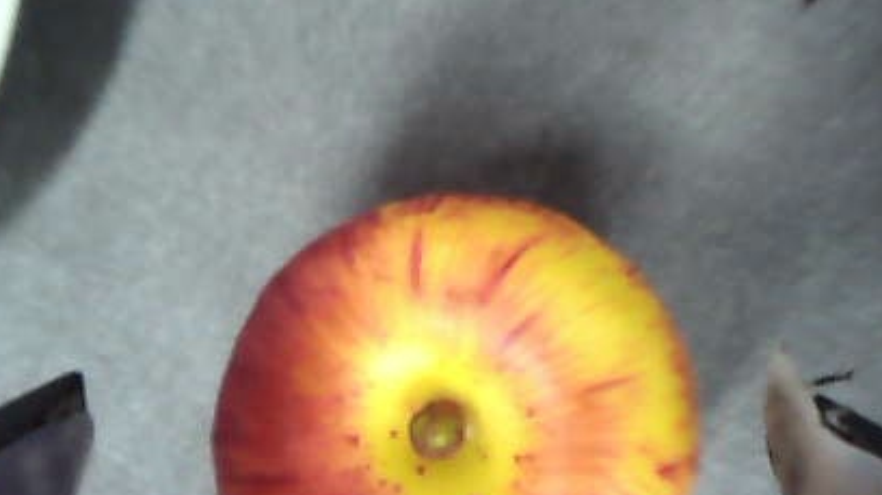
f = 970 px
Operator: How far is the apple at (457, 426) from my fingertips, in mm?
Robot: 5 millimetres
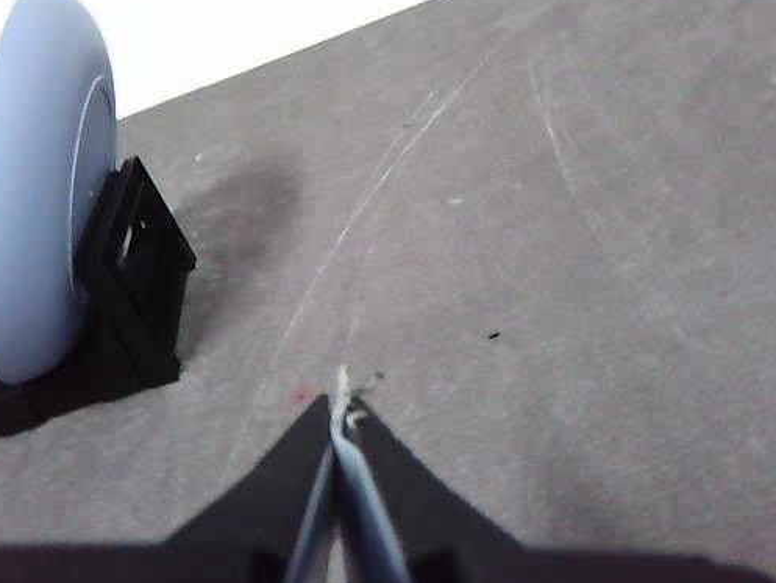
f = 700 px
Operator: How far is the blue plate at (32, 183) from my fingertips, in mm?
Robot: 196 millimetres
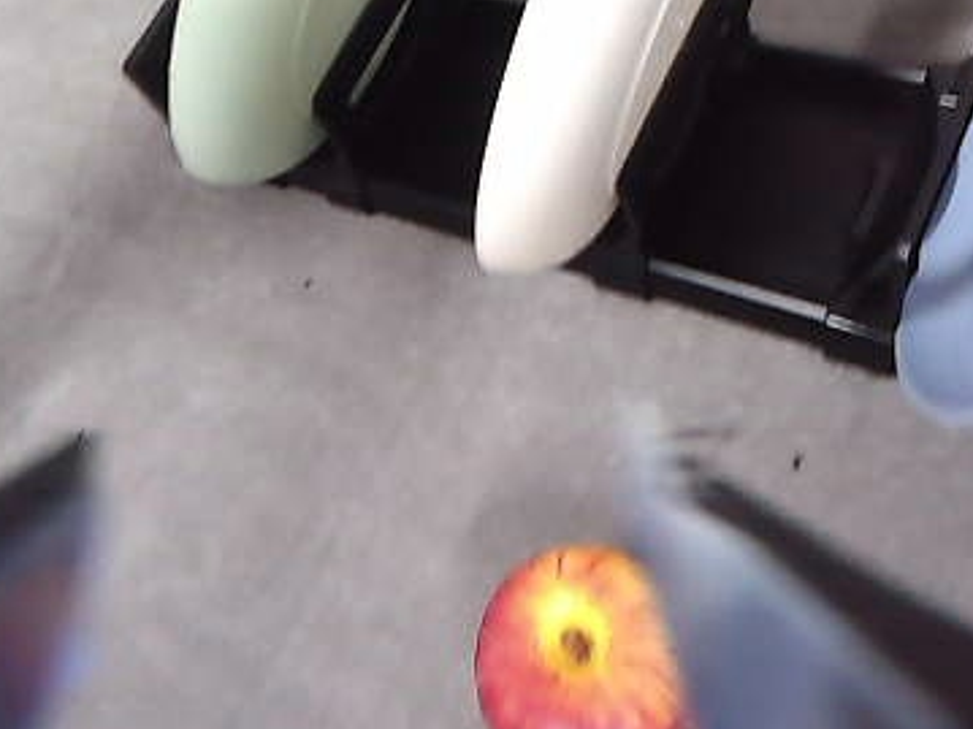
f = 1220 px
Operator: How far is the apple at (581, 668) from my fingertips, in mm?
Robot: 252 millimetres
